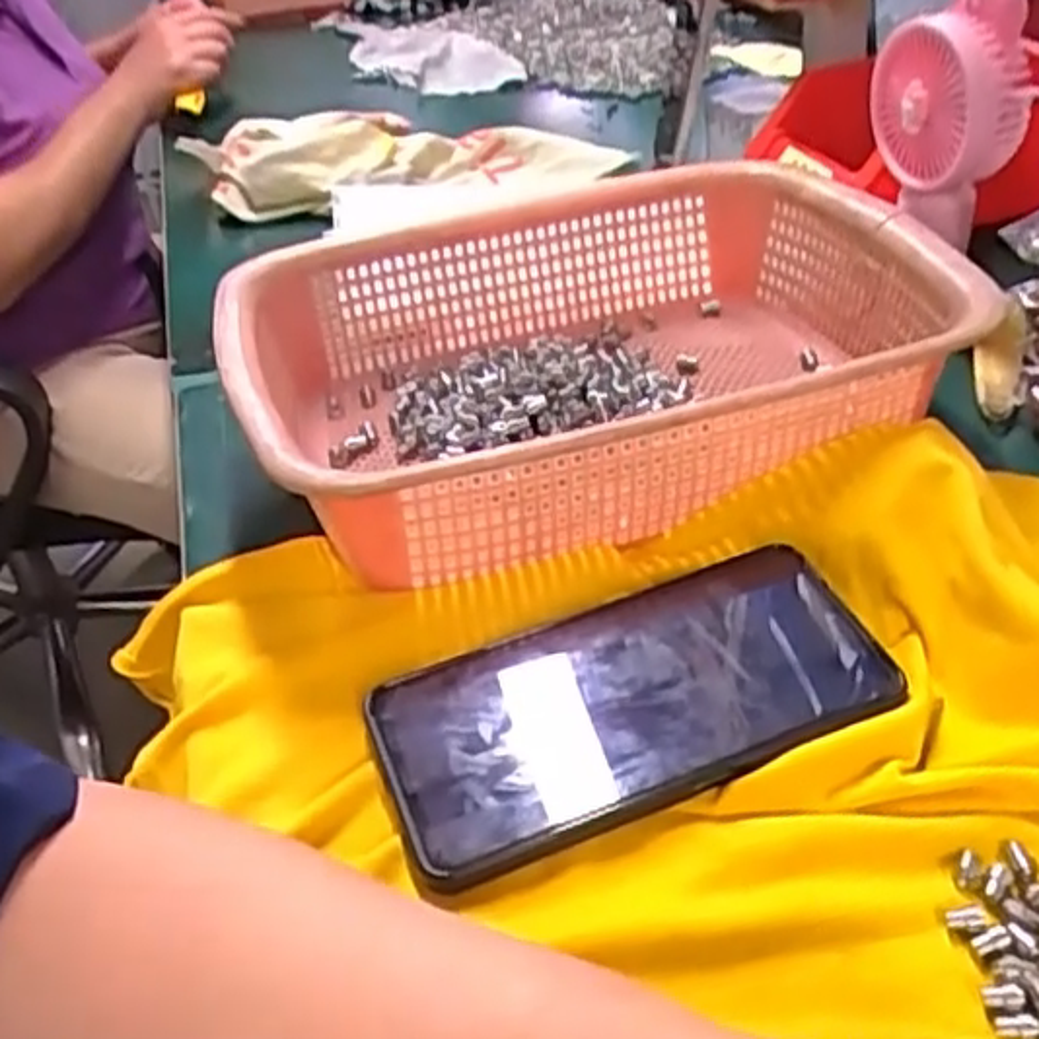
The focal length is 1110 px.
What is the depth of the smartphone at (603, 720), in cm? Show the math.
Edges: (390, 799), (858, 620)
Real size across the view ≈ 16.2 cm
Size in pixels = √((858 - 390)² + (799 - 620)²) = 501 px
Depth = focal length × real size / size in pixels = 1110 × 16.2 / 501 = 35.9 cm
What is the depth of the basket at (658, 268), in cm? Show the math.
Edges: (250, 443), (1000, 287)
Real size across the view ≈ 33.3 cm
Size in pixels = √((1000 - 250)² + (443 - 287)²) = 766 px
Depth = focal length × real size / size in pixels = 1110 × 33.3 / 766 = 48.3 cm
